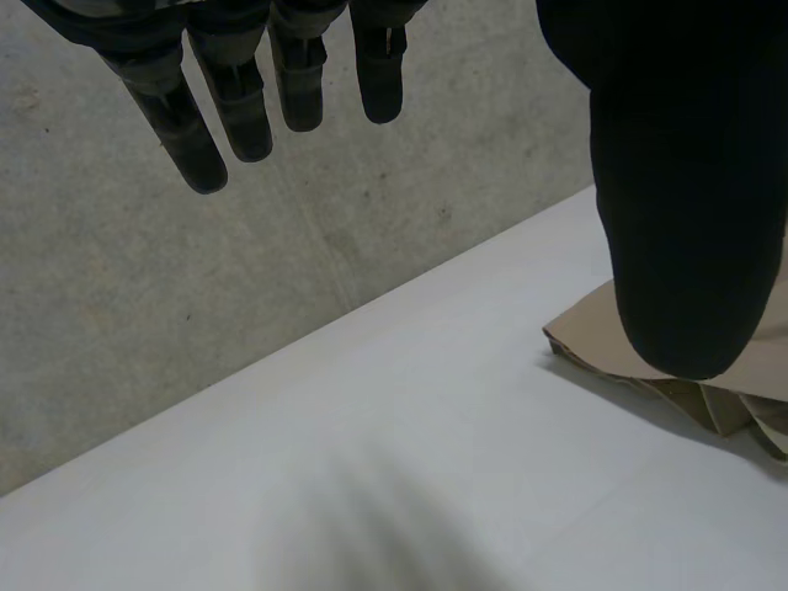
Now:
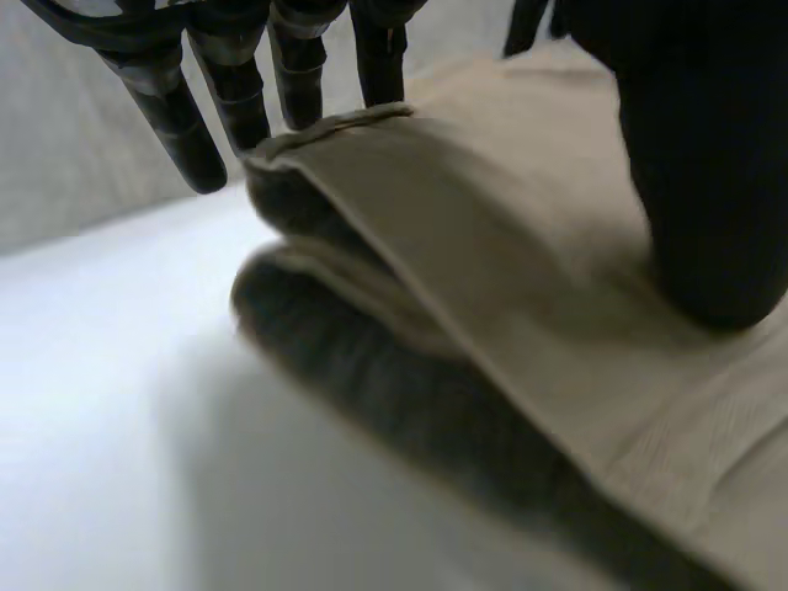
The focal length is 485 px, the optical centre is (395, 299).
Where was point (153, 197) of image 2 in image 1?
[362, 295]
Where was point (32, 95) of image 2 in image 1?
[284, 235]
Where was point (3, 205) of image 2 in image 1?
[268, 316]
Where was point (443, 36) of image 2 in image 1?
[571, 122]
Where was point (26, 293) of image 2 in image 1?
[302, 380]
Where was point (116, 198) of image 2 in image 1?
[337, 300]
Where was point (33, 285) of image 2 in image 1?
[304, 373]
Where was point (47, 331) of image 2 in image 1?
[333, 406]
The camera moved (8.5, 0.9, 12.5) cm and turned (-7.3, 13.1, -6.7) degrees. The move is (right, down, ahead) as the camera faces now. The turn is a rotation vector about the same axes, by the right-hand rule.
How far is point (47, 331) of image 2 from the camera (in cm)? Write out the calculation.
Same point in image 1: (333, 406)
Lens distortion: small
With the camera's turn undone = (333, 406) rotated by (7.3, -13.1, 6.7) degrees = (208, 332)
Disparity in x = 208 - 47 = 161 px
Pixels from centre = 208 - 395 = -187 px
Depth = (focal length · move right - pixels from centre · move ahead) / disparity = (485 · 8.5 - (-187) · 12.5) / 161 = (4122.5 - (-2337.5)) / 161 = 6460 / 161 = 40.1 cm
